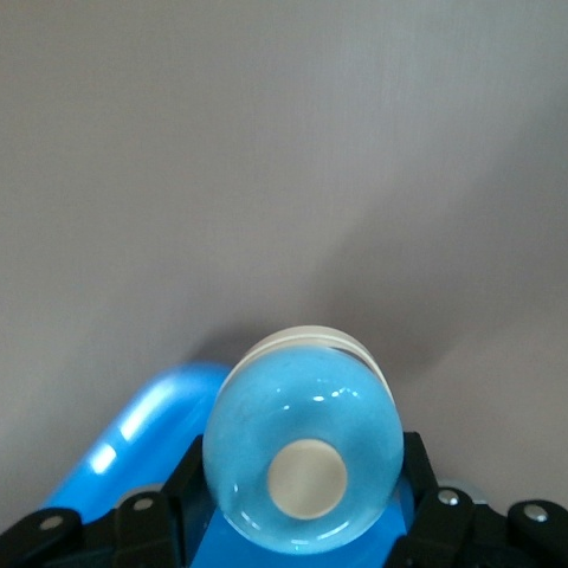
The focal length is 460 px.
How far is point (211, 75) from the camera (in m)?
0.209
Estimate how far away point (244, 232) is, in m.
0.218
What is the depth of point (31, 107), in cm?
21.1
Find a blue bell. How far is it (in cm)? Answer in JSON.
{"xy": [308, 456], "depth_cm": 11.3}
